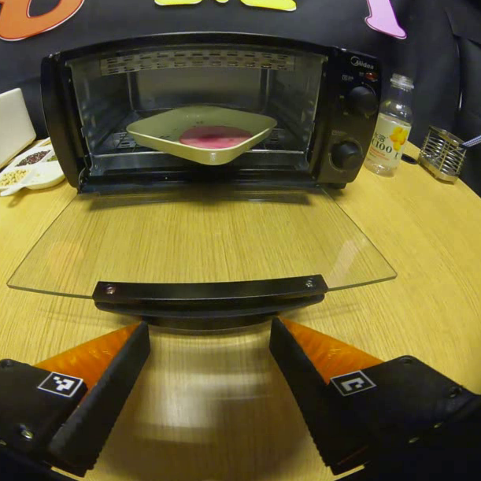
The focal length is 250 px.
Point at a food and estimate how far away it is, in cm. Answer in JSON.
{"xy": [212, 137], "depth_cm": 25.1}
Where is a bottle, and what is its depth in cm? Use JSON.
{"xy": [391, 133], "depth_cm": 26.6}
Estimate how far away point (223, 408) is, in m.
0.108
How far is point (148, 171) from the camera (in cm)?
24.6
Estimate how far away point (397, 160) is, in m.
0.292
